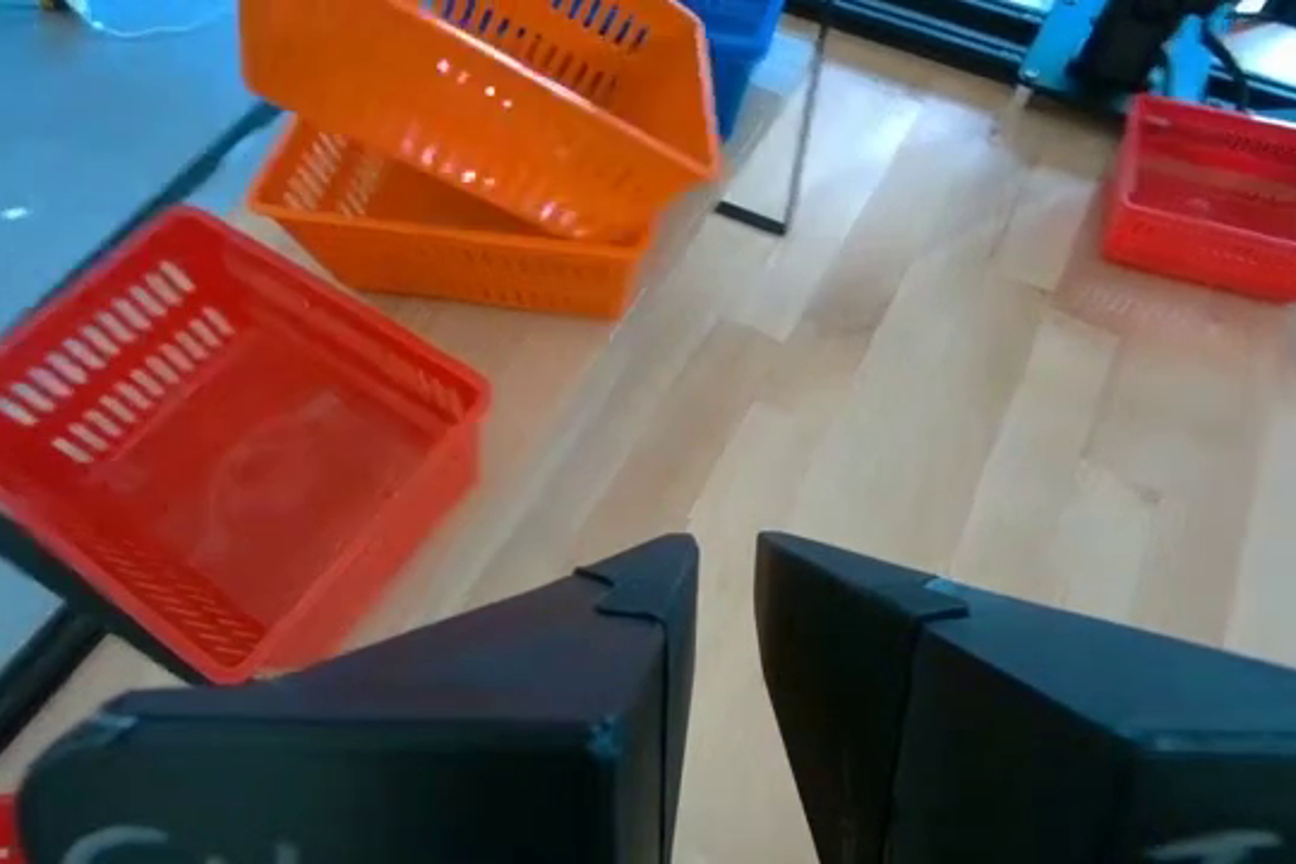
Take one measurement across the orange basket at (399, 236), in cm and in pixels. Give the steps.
Physical span: about 14.7 cm
Edge pixels: (256, 181), (629, 299)
Apparent span = sqrt((629 - 256)^2 + (299 - 181)^2) = 391 px
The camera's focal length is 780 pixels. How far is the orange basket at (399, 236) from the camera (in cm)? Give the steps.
Depth = focal length * physical span / apparent span = 780 * 14.7 / 391 = 29.3 cm
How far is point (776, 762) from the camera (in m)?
0.383
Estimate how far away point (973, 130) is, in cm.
60.4
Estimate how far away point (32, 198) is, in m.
0.634
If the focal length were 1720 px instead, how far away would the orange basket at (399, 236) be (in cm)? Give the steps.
Depth = focal length * physical span / apparent span = 1720 * 14.7 / 391 = 64.7 cm
